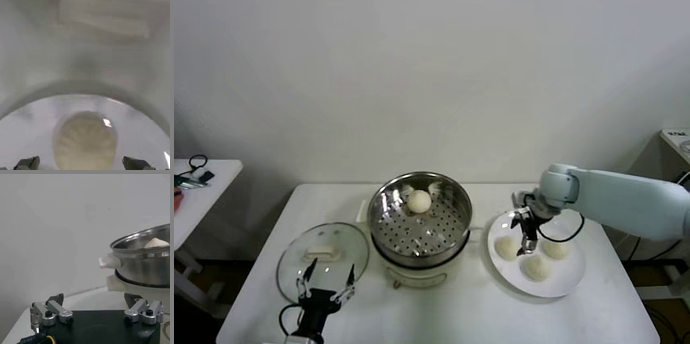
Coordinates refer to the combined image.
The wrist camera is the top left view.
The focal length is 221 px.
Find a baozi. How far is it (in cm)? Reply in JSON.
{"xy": [86, 146], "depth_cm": 28.5}
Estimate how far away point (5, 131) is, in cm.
26.6
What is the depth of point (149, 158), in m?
0.294
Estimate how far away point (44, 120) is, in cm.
27.3
